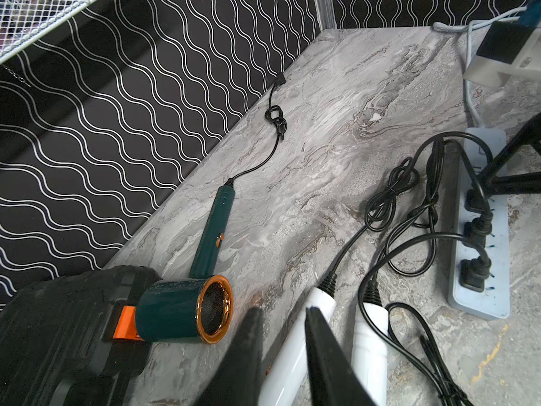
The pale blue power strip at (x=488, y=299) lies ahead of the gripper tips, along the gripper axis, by 8.9 centimetres.
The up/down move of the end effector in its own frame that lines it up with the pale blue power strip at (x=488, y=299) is 9.9 centimetres down.
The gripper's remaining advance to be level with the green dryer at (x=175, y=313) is 11.8 centimetres.
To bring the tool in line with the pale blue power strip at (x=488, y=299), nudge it right.
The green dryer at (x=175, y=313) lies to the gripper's left.
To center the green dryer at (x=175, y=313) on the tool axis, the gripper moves 13.0 centimetres left and 15.6 centimetres down.
